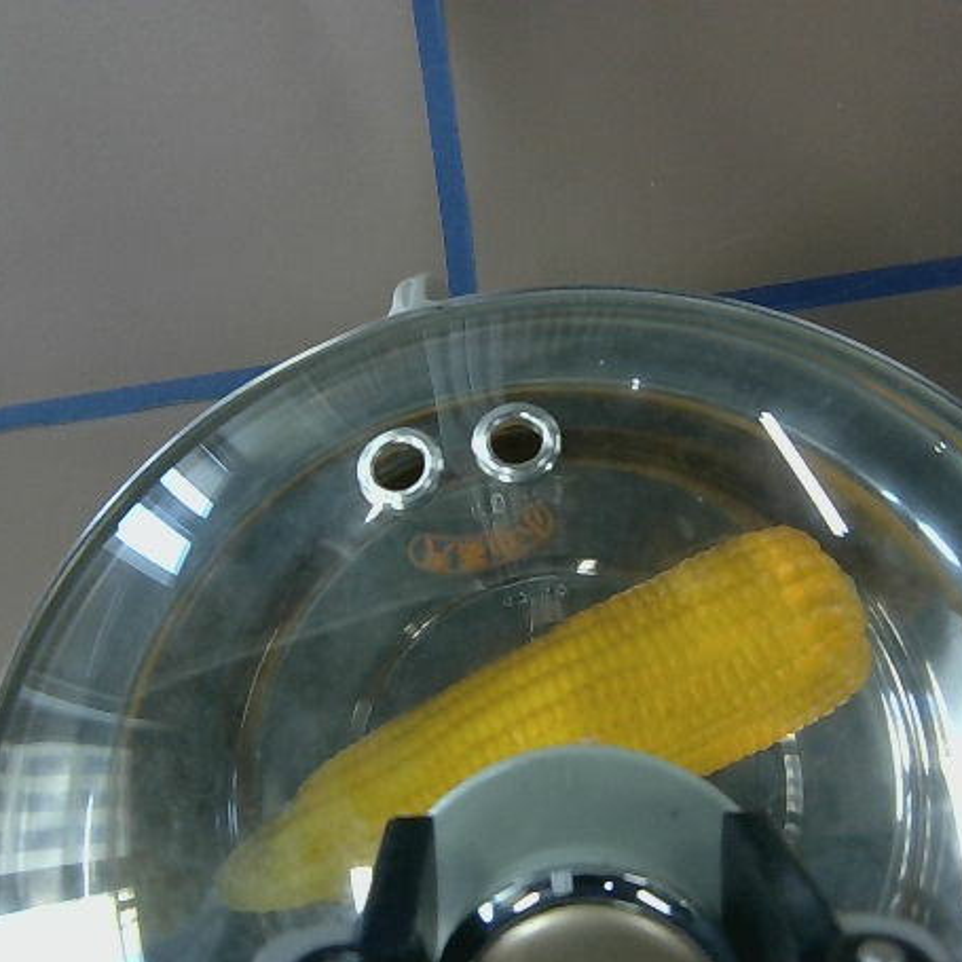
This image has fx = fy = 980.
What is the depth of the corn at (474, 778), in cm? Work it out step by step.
True size ≈ 17.4 cm
Edges: (228, 902), (852, 590)
Size in the image = √((852 − 228)² + (902 − 590)²) = 698 px
Distance = focal length × true size ÷ size in the image = 980 × 17.4 ÷ 698 = 24.4 cm
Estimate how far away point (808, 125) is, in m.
0.338
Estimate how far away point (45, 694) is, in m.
0.209
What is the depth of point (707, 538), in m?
0.256
